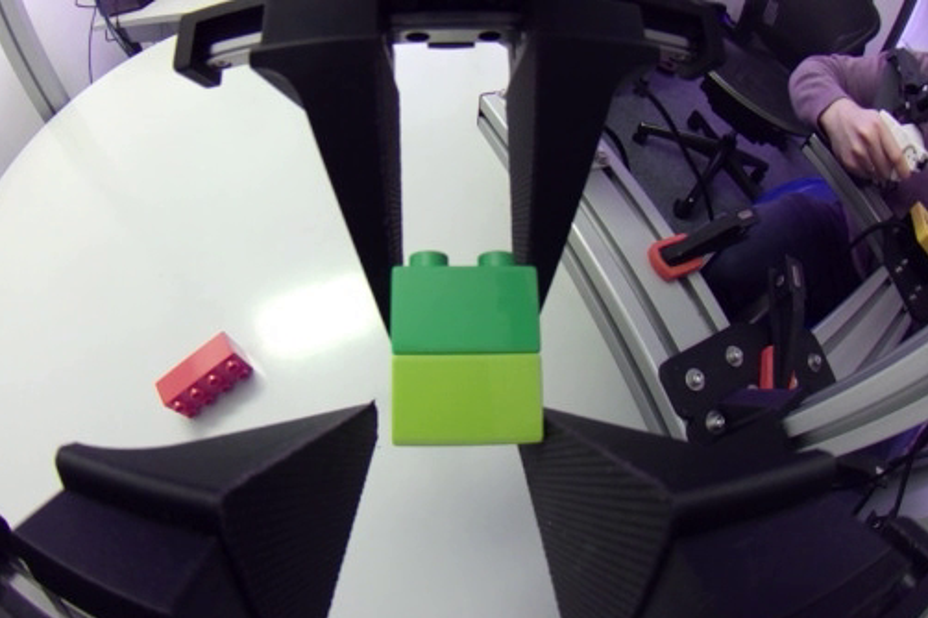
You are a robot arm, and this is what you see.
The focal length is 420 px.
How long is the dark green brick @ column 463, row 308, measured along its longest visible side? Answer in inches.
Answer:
Best guess, 1.2 in.
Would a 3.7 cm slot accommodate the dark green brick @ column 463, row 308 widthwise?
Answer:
yes
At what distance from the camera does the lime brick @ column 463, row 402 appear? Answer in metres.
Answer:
Estimated at 0.087 m.
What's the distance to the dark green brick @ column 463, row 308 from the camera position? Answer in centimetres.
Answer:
The dark green brick @ column 463, row 308 sits about 8.9 cm away.
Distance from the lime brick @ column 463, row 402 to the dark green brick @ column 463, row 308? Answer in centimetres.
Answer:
It's about 2.0 cm.
